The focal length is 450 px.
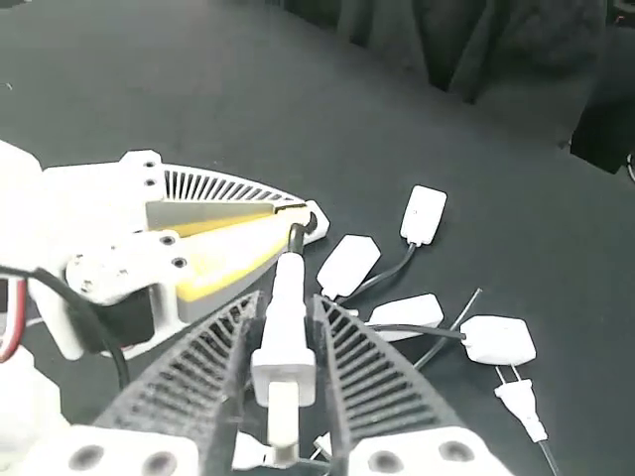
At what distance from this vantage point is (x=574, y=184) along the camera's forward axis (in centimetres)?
42.3

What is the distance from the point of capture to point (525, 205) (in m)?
0.406

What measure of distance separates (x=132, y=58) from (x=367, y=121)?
268mm

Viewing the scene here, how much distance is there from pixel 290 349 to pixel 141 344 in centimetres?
8.1

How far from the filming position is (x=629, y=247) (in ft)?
1.266

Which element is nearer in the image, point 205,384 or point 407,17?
point 205,384

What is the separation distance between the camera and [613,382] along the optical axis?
1.052 feet

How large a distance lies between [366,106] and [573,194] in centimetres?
21.5

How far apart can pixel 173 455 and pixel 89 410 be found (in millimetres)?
267

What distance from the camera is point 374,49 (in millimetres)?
538

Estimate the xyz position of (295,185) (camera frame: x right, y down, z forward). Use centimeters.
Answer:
(-1.5, -4.2, 40.7)

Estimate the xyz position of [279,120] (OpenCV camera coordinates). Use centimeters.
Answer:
(-3.3, -11.2, 45.3)

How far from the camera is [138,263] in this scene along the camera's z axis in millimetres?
152

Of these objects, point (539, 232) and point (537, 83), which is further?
point (537, 83)

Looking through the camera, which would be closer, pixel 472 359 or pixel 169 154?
pixel 472 359

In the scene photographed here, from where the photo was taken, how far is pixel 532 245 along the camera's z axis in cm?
38.3

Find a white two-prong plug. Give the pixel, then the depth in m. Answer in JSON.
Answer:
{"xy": [283, 328], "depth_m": 0.116}

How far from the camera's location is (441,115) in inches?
18.45
